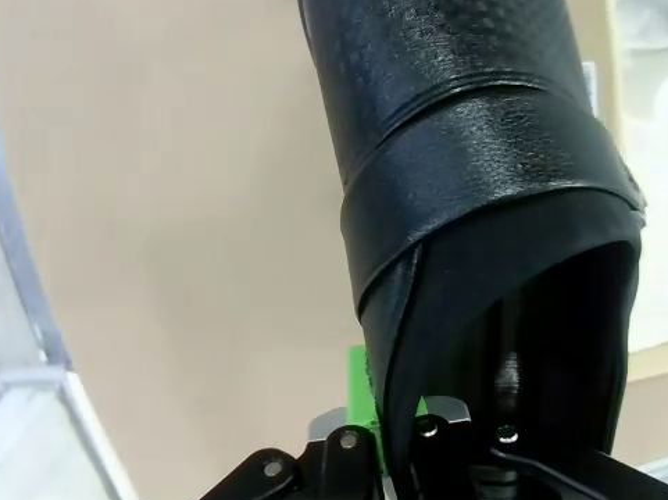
The spot at x=449, y=96 closer than the spot at x=660, y=159? Yes or no?
yes

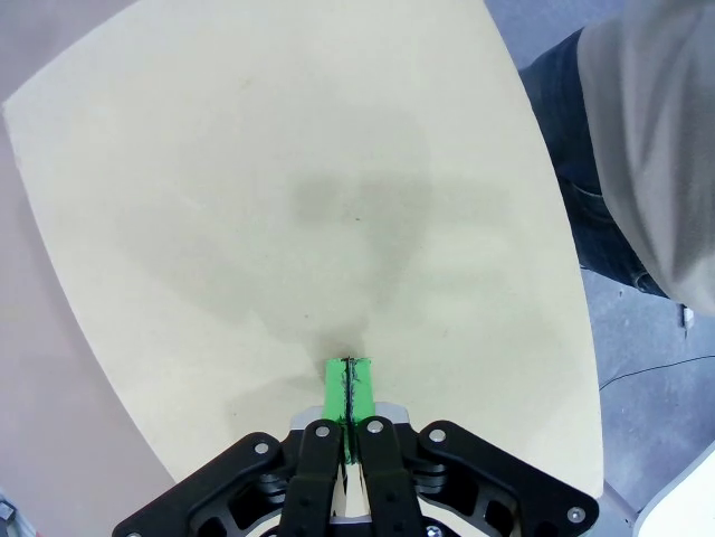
The spot at x=412, y=153 closer than the spot at x=679, y=459? Yes or no?
yes

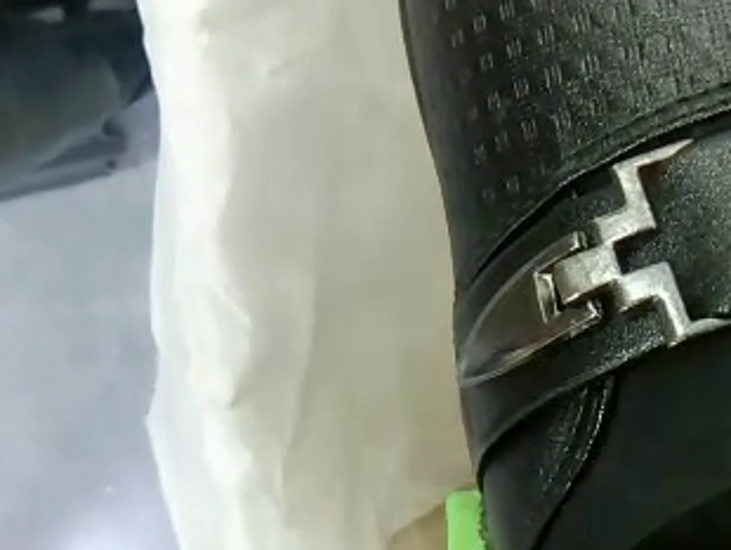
The spot at x=93, y=329 closer than the spot at x=609, y=171? Yes or no?
no

